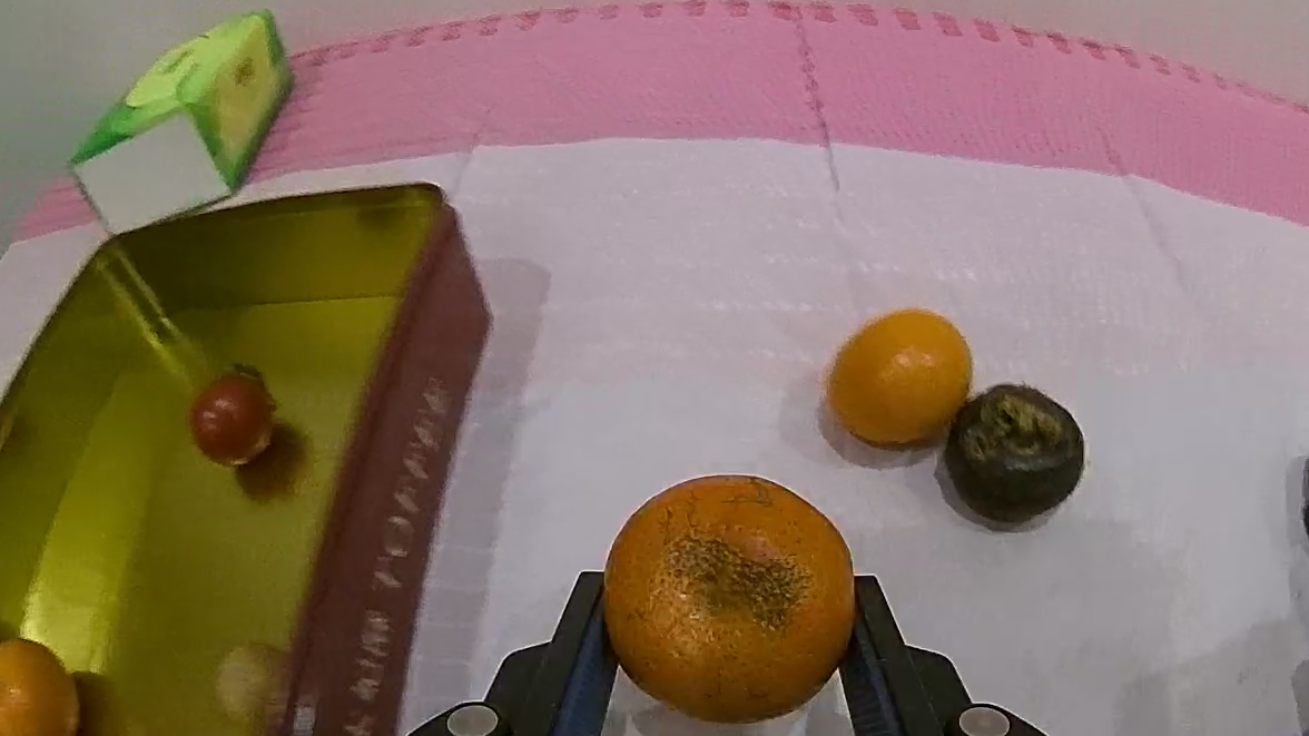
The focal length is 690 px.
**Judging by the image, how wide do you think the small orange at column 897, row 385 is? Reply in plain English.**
1.3 inches wide.

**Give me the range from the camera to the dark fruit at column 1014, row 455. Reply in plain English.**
6.3 inches.

